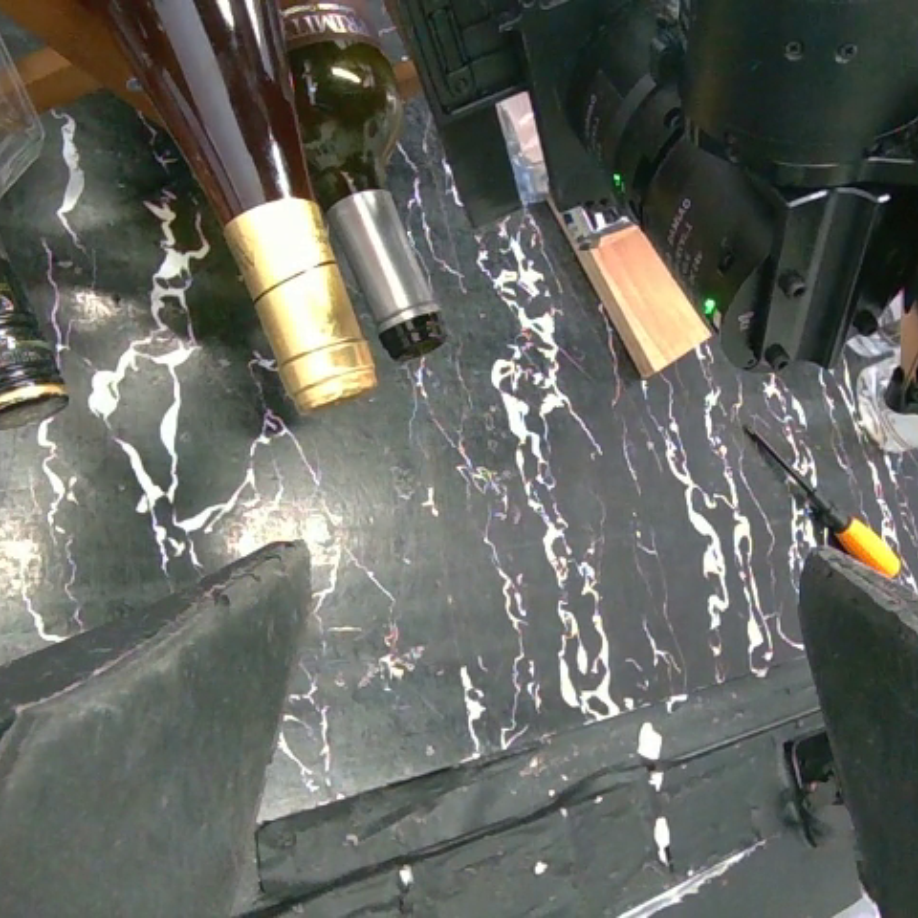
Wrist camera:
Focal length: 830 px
If a banner gradually covered the image from the top down, which of the bottle seen at (199, 43) or the gold foil cap seen at (278, 230) would be hidden first?
1. the gold foil cap
2. the bottle
2
With columns numbered from the right edge, is the column shift that would bring the gold foil cap seen at (278, 230) to the centre negative or positive?
1. positive
2. negative
2
